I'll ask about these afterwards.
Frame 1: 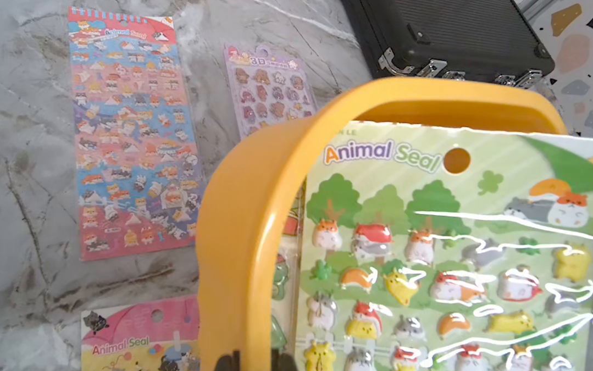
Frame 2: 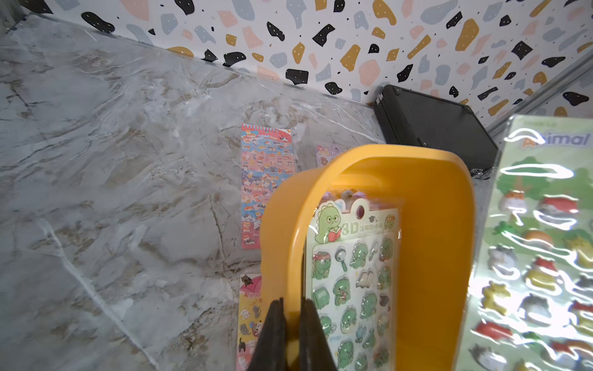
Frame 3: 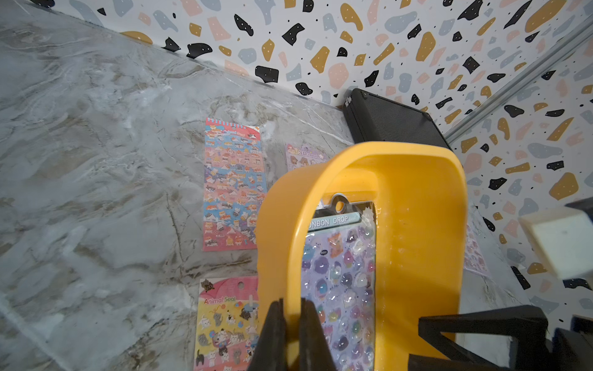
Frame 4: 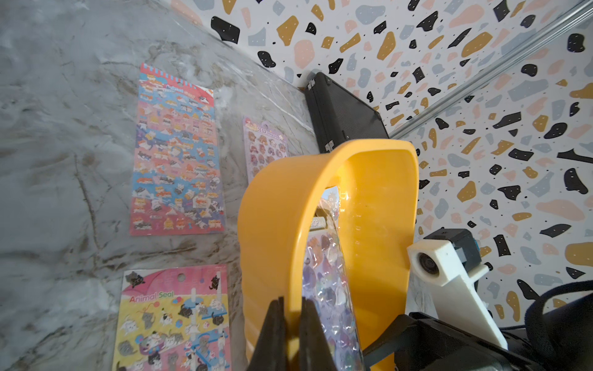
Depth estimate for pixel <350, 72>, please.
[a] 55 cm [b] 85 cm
[a]
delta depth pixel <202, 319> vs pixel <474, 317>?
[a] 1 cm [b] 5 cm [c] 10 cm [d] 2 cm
[b]
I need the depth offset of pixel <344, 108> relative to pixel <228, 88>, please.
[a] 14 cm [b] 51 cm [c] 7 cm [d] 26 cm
[a]
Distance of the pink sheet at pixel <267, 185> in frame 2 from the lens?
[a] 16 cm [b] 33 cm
[b]
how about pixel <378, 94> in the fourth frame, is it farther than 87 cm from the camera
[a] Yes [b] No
[b]
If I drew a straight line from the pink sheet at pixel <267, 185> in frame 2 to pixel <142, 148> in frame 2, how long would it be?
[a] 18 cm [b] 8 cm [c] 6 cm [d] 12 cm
[a]
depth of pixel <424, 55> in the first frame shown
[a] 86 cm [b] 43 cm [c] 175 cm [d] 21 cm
[b]
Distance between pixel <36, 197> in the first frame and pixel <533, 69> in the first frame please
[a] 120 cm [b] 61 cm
[b]
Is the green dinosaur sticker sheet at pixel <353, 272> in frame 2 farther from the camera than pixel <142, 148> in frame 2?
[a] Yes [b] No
[b]
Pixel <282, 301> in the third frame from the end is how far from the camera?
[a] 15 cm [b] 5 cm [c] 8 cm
[c]
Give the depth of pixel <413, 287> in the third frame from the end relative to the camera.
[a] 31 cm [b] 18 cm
[b]
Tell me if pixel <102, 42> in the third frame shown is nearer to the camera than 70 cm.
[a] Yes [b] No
[a]
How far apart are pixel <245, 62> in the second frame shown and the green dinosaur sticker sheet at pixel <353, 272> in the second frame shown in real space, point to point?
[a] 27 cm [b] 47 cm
[b]
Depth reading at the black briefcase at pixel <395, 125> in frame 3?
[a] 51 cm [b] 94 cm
[a]
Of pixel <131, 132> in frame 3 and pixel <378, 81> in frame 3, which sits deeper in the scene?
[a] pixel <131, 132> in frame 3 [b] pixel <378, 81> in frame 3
[b]
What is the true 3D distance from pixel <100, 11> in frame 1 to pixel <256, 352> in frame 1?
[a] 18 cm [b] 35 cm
[b]
